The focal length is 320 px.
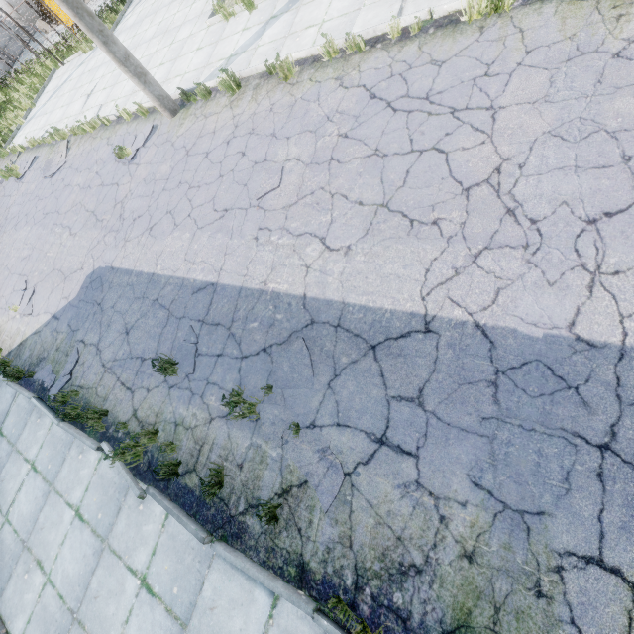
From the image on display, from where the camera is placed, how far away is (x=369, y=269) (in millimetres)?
4445

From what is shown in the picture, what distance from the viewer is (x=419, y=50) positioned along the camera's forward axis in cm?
550

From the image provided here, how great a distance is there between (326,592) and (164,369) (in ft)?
12.7

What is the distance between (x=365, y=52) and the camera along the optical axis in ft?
20.2

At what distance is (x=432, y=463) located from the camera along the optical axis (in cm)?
331

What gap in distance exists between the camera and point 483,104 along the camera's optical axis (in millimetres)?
4531

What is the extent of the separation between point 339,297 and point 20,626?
7326mm

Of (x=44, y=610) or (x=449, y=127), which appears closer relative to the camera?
(x=449, y=127)

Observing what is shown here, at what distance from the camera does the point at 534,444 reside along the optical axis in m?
2.99

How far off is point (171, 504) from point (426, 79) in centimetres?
763

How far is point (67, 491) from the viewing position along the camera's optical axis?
18.6 feet

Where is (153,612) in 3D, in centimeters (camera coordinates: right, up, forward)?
(-214, -386, 414)

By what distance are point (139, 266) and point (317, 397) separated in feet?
18.1

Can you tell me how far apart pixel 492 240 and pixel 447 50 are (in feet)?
12.3

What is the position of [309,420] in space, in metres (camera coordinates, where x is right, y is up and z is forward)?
(-0.10, -1.33, 4.08)

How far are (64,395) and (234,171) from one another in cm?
584

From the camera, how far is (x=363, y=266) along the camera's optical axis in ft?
14.8

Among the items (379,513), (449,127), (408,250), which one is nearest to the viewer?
(379,513)

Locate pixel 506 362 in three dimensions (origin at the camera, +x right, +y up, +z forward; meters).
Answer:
(1.99, -0.47, 3.32)

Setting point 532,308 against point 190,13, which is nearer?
point 532,308

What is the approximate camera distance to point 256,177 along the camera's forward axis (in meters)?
6.35

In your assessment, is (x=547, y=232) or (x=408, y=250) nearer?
(x=547, y=232)

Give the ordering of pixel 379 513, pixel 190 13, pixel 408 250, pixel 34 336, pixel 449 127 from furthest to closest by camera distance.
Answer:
pixel 190 13, pixel 34 336, pixel 449 127, pixel 408 250, pixel 379 513
